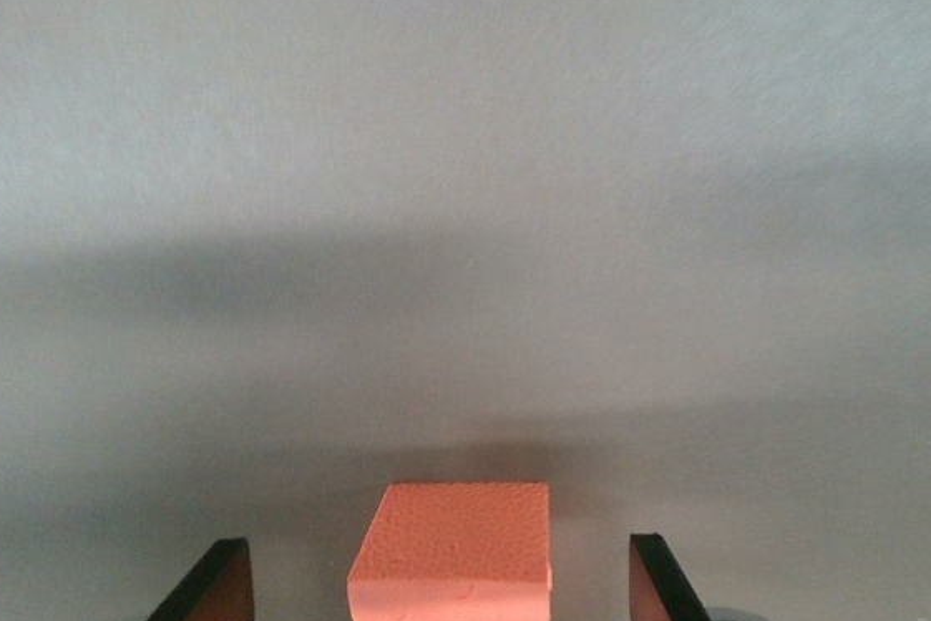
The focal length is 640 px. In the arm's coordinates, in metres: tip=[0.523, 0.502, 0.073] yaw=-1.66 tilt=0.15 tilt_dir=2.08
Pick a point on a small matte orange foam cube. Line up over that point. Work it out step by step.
Small matte orange foam cube: at (448, 583)
Spot straight below the gripper: (477, 431)
Offset right in the picture ≈ 0.001 m
Offset up in the picture ≈ -0.014 m
Picture right, in the arm's axes = (cos(yaw), sin(yaw)) = (cos(-1.66), sin(-1.66)) = (-0.089, -0.996)
Picture up, in the arm's axes = (-sin(yaw), cos(yaw)) = (0.996, -0.089)
Move = offset right * picture right + offset up * picture up = 0.001 * (-0.089, -0.996) + (-0.014) * (0.996, -0.089) = (-0.014, 0.000) m
New position = tip + move = (0.523, 0.502) + (-0.014, 0.000) = (0.509, 0.502) m
Length of the move = sqrt((-0.014)^2 + 0.000^2) = 0.014 m
Already lined up (within 0.02 m)? 0.014 < 0.02, so yes
